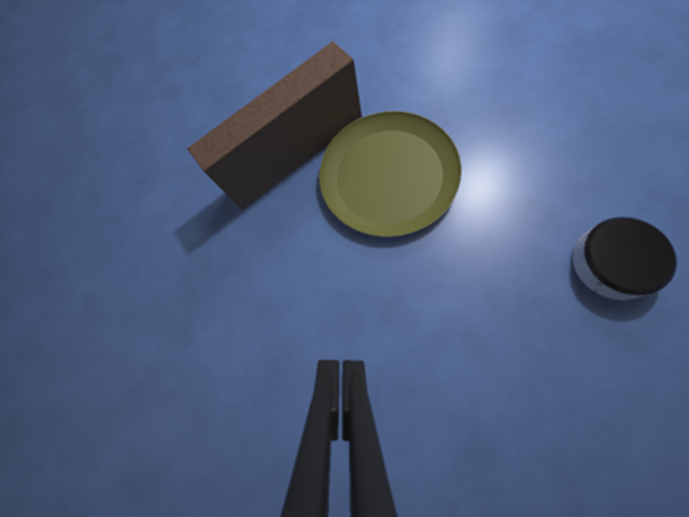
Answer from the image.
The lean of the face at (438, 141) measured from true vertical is 60°.
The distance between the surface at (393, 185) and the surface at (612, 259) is 250 millimetres.
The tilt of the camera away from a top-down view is 19°.
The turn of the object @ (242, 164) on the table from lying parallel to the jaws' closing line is 39°.
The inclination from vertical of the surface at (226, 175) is 0°.
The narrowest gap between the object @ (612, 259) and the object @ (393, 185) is 143 millimetres.
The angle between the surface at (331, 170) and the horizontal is 30°.
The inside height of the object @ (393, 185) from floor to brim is 13 millimetres.
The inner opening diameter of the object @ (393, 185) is 178 millimetres.
